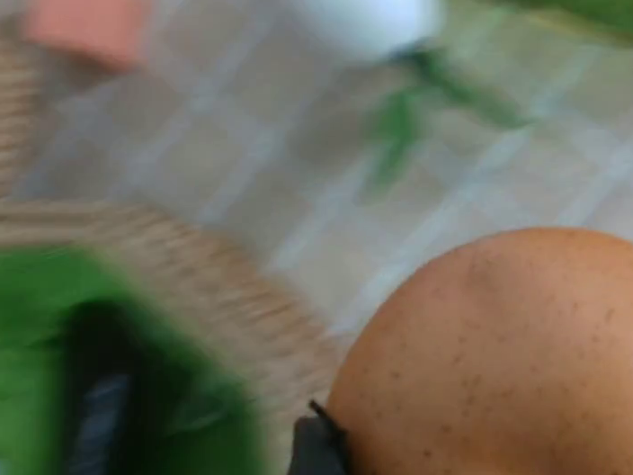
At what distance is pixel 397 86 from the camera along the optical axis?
363 mm

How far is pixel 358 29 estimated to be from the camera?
0.322 m

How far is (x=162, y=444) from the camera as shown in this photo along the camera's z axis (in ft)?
1.089

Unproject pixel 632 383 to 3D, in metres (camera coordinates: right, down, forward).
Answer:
(0.034, 0.016, 0.089)

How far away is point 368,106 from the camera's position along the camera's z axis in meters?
0.365

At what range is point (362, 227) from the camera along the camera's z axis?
1.186 feet

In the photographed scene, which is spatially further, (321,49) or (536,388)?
(321,49)

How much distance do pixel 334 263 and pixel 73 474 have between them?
0.144 metres

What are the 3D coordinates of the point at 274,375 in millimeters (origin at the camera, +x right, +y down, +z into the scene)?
(-13, 42, 246)

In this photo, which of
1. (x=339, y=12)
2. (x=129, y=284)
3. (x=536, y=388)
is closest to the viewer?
(x=536, y=388)

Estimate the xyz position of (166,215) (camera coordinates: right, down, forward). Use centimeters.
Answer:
(-7.0, -1.0, 37.8)

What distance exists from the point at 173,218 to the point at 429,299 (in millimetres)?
285

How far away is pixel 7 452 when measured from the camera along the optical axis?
0.358m

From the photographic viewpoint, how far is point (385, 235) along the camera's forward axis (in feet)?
1.180

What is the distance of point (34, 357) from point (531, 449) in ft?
0.968

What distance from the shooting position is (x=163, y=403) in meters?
0.335

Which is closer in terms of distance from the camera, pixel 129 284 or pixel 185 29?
pixel 129 284

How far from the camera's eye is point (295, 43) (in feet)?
1.223

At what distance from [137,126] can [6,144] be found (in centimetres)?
7.5

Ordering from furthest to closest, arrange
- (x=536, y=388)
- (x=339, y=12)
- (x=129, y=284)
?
1. (x=339, y=12)
2. (x=129, y=284)
3. (x=536, y=388)

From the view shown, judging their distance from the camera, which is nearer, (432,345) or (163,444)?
(432,345)

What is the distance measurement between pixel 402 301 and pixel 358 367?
0.010 m
